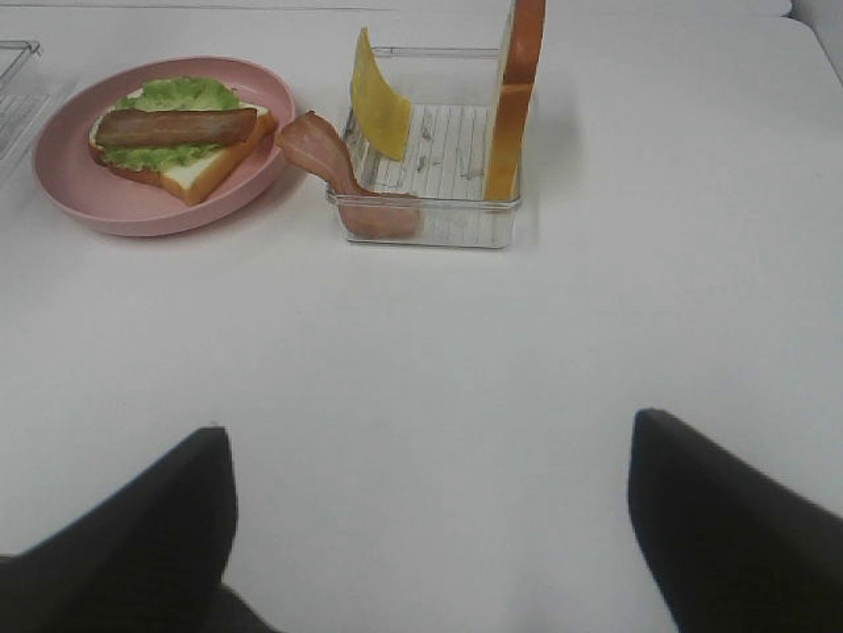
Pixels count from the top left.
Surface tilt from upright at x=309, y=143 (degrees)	51
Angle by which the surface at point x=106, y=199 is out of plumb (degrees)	87
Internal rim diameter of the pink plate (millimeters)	197
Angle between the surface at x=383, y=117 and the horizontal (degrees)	59
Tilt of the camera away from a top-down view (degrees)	38
